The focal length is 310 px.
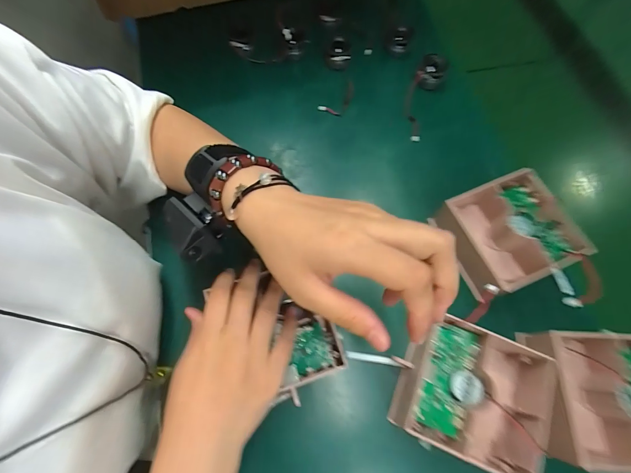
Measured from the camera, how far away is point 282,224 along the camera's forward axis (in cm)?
18.7

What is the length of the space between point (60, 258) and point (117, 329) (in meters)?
0.060

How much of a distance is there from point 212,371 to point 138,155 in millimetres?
188

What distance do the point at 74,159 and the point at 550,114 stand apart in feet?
3.214

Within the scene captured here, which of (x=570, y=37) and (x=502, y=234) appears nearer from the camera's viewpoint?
(x=502, y=234)

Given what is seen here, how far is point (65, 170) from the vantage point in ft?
0.722

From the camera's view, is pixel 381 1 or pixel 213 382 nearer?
pixel 213 382

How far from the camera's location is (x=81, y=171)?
0.233 meters

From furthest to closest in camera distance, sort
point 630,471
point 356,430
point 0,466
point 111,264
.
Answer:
point 356,430 > point 630,471 > point 111,264 > point 0,466

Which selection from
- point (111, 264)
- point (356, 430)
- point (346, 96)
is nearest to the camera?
point (111, 264)

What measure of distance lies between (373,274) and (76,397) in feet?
0.607

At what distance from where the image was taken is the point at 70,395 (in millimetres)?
179

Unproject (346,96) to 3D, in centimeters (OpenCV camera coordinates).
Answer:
(4.0, -18.2, 40.8)

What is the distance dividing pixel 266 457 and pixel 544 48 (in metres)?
0.962

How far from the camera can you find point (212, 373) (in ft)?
0.744

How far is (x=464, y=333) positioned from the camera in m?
0.282

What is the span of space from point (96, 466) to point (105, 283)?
10.9cm

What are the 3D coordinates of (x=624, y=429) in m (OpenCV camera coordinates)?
(0.263, 0.164, 0.268)

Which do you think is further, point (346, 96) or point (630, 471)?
point (346, 96)

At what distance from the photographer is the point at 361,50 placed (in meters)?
0.436

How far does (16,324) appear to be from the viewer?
0.159 meters

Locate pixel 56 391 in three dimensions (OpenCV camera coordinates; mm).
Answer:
(-143, 86, 173)

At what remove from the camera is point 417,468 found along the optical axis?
55.2cm
